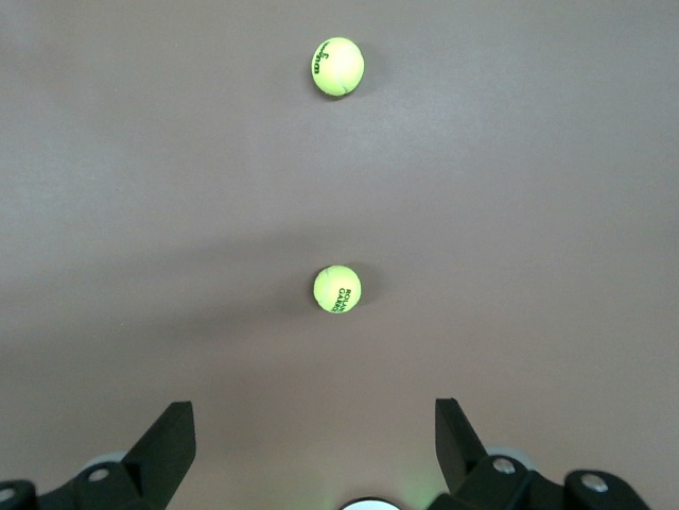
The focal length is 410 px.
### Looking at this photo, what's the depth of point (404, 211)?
23.9 inches from the camera.

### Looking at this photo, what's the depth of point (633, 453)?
27.3 inches from the camera.

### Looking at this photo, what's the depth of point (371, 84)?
22.4 inches from the camera.

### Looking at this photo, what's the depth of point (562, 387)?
26.3 inches from the camera.

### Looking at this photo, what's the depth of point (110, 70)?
22.2 inches from the camera.

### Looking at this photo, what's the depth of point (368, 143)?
23.1 inches from the camera.

